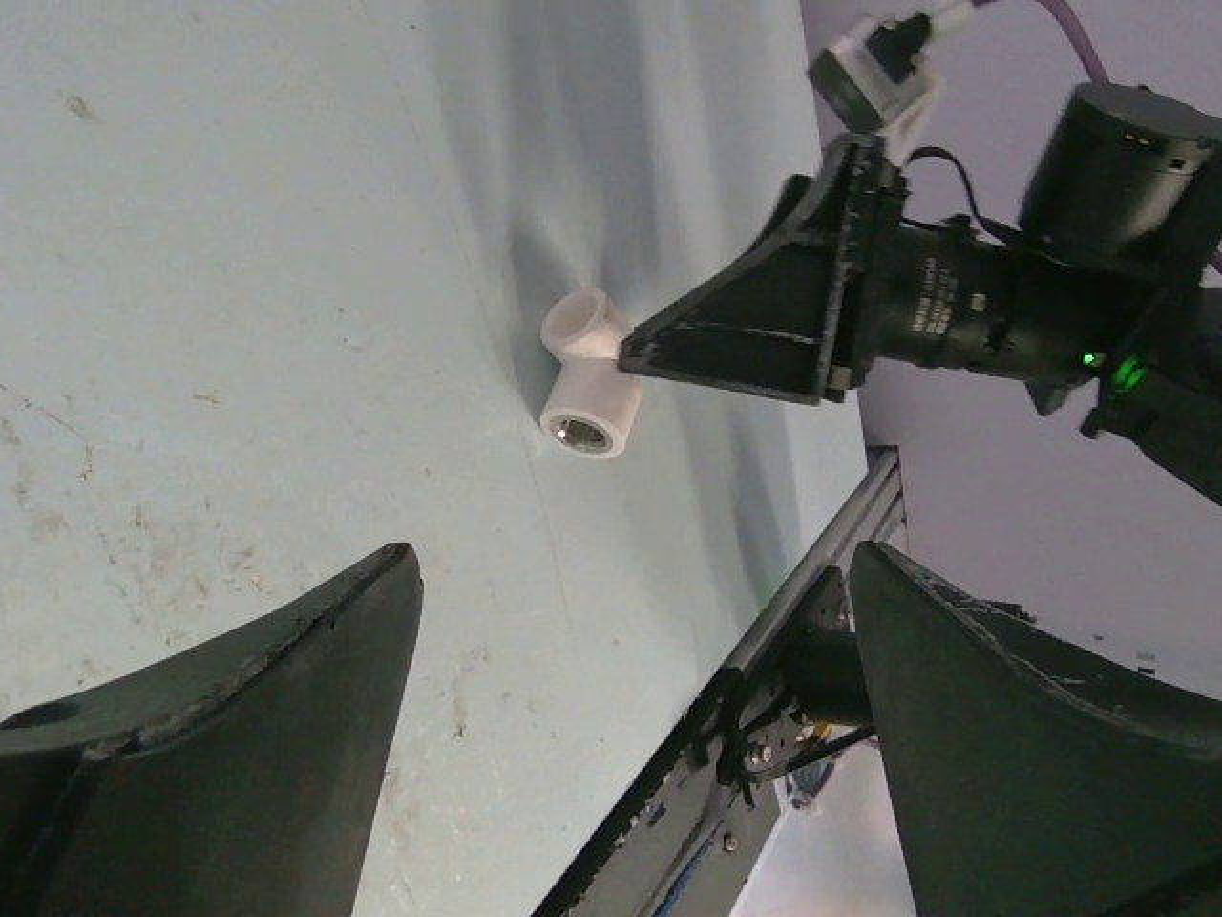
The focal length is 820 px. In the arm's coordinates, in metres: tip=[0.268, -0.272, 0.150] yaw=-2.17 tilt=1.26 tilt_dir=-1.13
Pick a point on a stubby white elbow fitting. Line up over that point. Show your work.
Stubby white elbow fitting: at (592, 402)
Spot straight below the gripper: (199, 547)
Offset right in the picture ≈ 0.152 m
Offset up in the picture ≈ 0.058 m
Picture right, in the arm's axes = (cos(yaw), sin(yaw)) = (cos(-2.17), sin(-2.17)) = (-0.564, -0.826)
Picture up, in the arm's axes = (-sin(yaw), cos(yaw)) = (0.826, -0.564)
Move = offset right * picture right + offset up * picture up = 0.152 * (-0.564, -0.826) + 0.058 * (0.826, -0.564) = (-0.038, -0.158) m
Goal = tip + move = (0.268, -0.272) + (-0.038, -0.158) = (0.230, -0.430) m
Distance to move = sqrt((-0.038)^2 + (-0.158)^2) = 0.163 m
Already lined up (within 0.02 m)? 0.163 >= 0.02, so no
